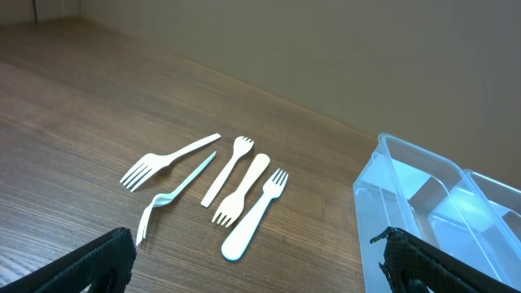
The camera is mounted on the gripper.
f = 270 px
Per the end effector's camera, does it need to go up or down to point at the thin white handle at (236, 243)? Use a full sentence. To line up on the thin white handle at (236, 243), the camera view shows the gripper should go down.
How far away from the viewer does the white utensil at (242, 145) sit? Use a full sentence. By my estimate, the white utensil at (242, 145) is 413 mm from the camera.
What lateral correction lines the TCP up with the white fork at (152, 162)? Use a full sentence. The left/right displacement of the white fork at (152, 162) relative to the tool tip is 129 mm to the left.
Is the target, the white utensil at (242, 145), left or right of where the fingers are? Use a full sentence. In this image, the white utensil at (242, 145) sits on the gripper's left.
How far off is the thin white handle at (236, 243) from whoever took this picture? Use a full sentence. The thin white handle at (236, 243) sits 278 mm from the camera.
How far forward of the tool tip is the white fork at (152, 162), along the tool axis? Use a full sentence. Looking down the gripper's axis, the fingertips are behind the white fork at (152, 162) by 203 mm.
For the next grasp on the thin white handle at (236, 243), shift left or shift right? Use a full sentence. The side of the gripper that the thin white handle at (236, 243) is on is the left.
